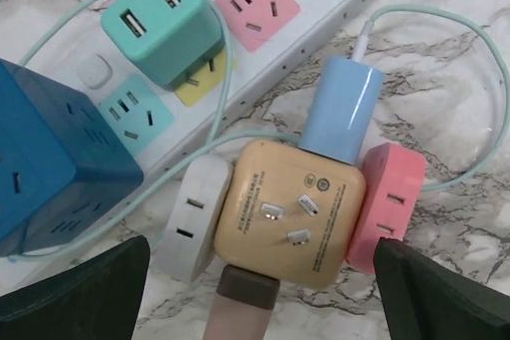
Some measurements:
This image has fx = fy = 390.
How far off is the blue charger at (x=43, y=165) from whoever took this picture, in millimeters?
145 mm.
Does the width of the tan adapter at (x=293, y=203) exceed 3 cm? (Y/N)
Y.
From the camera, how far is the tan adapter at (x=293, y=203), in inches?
6.6 in.
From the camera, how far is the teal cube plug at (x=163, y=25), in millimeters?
155 mm.
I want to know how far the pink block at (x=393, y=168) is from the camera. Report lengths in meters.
0.157 m.
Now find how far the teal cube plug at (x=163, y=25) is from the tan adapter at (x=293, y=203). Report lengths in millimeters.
88 mm.
